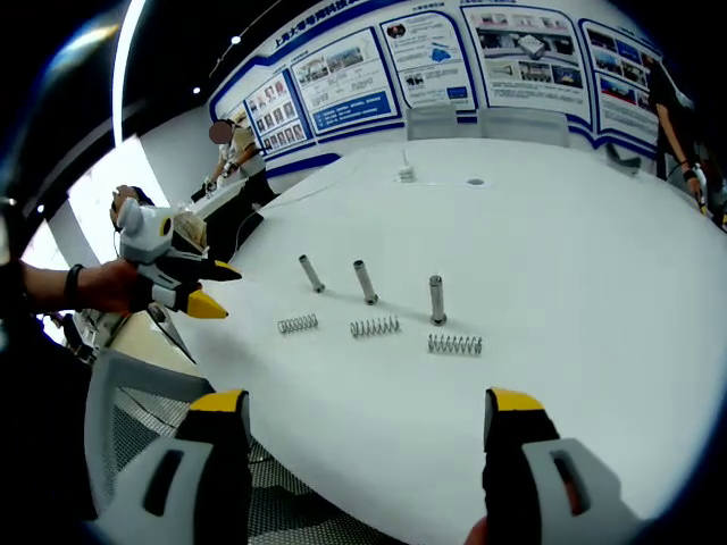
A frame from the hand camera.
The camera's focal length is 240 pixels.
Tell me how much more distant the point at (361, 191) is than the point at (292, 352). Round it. Estimated 33 centimeters.
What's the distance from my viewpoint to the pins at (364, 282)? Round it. The pins at (364, 282) sits about 27 centimeters away.
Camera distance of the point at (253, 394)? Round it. I'd say 23 centimeters.
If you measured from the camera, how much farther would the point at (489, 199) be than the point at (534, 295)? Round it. 18 centimeters farther.
